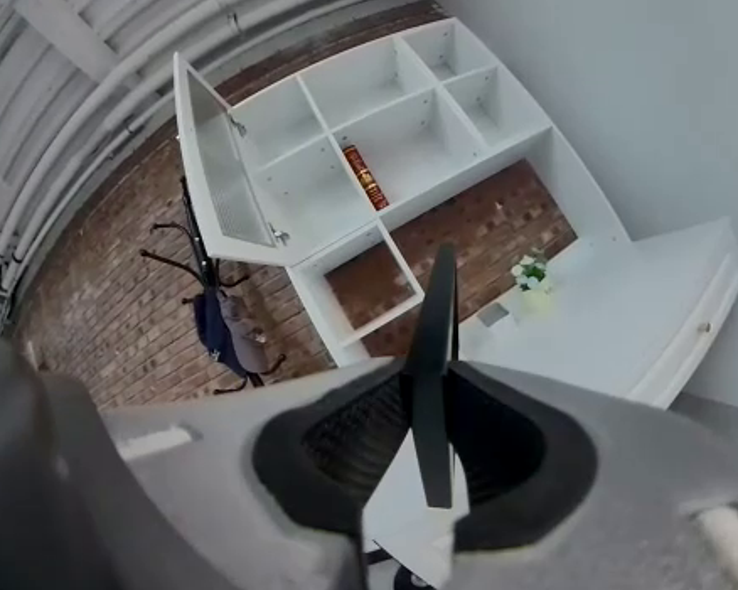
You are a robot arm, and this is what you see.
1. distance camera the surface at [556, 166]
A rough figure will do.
It's 70 cm away.
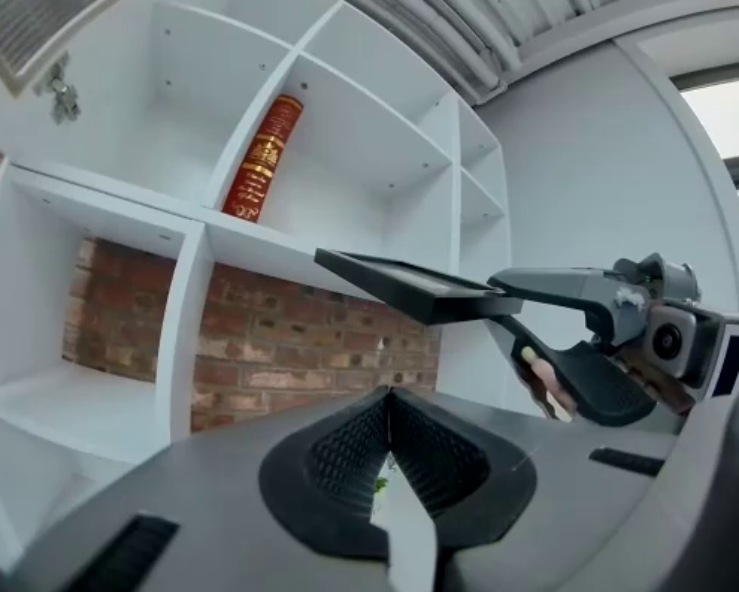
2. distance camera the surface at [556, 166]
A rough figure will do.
It's 73 cm away.
